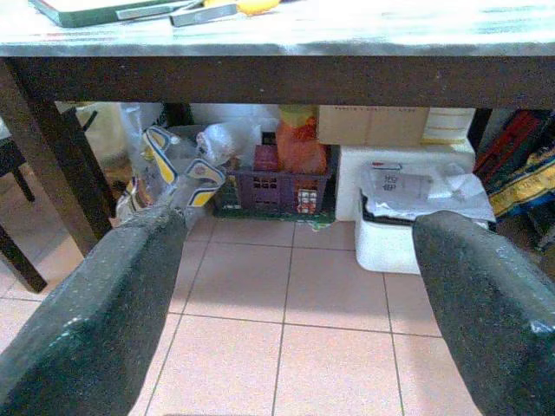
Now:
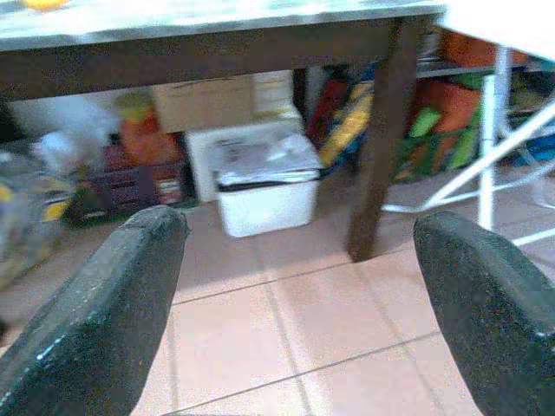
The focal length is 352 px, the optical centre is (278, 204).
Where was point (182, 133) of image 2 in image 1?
[336, 147]
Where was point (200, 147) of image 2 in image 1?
[351, 165]
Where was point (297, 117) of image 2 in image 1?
[469, 152]
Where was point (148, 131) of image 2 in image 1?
[302, 138]
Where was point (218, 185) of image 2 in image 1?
[365, 213]
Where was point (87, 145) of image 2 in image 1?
[242, 140]
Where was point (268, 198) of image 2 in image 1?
hidden
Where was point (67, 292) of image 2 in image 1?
on the gripper
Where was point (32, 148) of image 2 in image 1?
[197, 136]
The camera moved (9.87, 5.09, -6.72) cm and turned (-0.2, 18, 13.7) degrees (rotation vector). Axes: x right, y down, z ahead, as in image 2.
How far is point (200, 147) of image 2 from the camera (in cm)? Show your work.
Same point in image 1: (351, 165)
Lens distortion: small
Without the rotation = (351, 165) rotated by (0.2, -18, -13.7) degrees = (229, 161)
Shift in x = 229 - 200 = 29 px
Pixels from centre = 229 - 278 = -49 px
Depth = (focal length × move right - pixels from centre × move ahead) / shift = (352 × 9.87 - (-49) × (-6.72)) / 29 = (3474.24 - 329.28) / 29 = 3144.96 / 29 = 108.4 cm
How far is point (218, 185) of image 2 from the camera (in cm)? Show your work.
Same point in image 1: (365, 213)
Lens distortion: small
Without the rotation = (365, 213) rotated by (0.2, -18, -13.7) degrees = (253, 204)
Shift in x = 253 - 218 = 35 px
Pixels from centre = 253 - 278 = -25 px
Depth = (focal length × move right - pixels from centre × move ahead) / shift = (352 × 9.87 - (-25) × (-6.72)) / 35 = (3474.24 - 168) / 35 = 3306.24 / 35 = 94.5 cm
